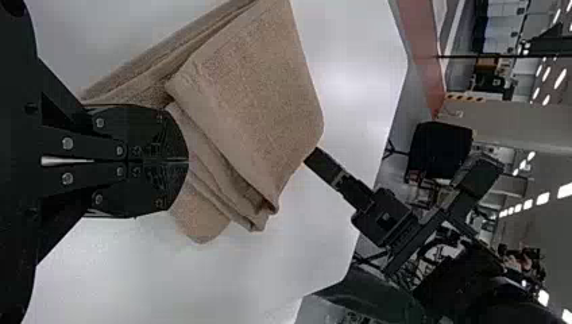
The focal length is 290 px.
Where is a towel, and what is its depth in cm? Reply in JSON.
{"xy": [225, 74], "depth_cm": 24.5}
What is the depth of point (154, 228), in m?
0.259
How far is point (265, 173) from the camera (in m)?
0.309
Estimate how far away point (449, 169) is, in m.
3.968
